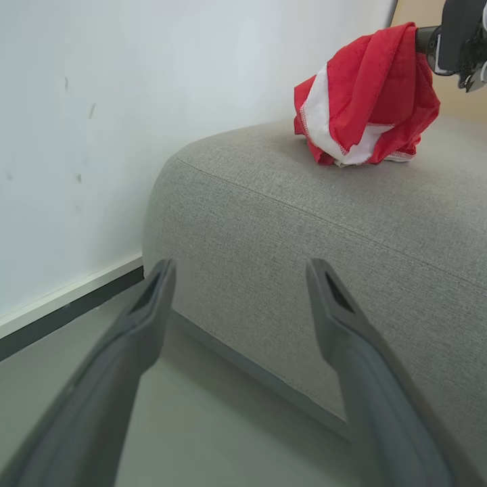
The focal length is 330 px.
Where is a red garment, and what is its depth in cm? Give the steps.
Location: (366, 101)
Edge pixels: (348, 44), (379, 162)
Size in the image = √((379 - 348)² + (162 - 44)²) = 122 px
Actual size ≈ 12.7 cm
Depth = focal length · actual size / size in the image = 330 · 12.7 / 122 = 34.4 cm
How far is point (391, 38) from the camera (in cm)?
29.7
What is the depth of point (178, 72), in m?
0.543
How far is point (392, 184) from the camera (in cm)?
38.0
